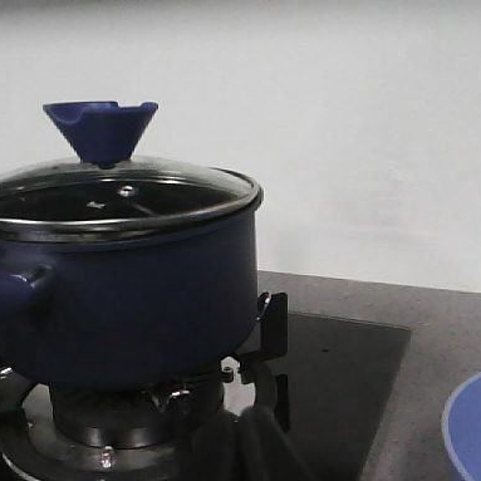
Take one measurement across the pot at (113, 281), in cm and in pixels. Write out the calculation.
Actual span ≈ 14.6 cm
Edge pixels: (43, 382), (52, 105)
Span in the image = sqrt((52 - 43)^2 + (382 - 105)^2) = 277 px
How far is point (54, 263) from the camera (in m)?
0.286
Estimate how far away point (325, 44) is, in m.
0.553
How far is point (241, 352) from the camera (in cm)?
43.7
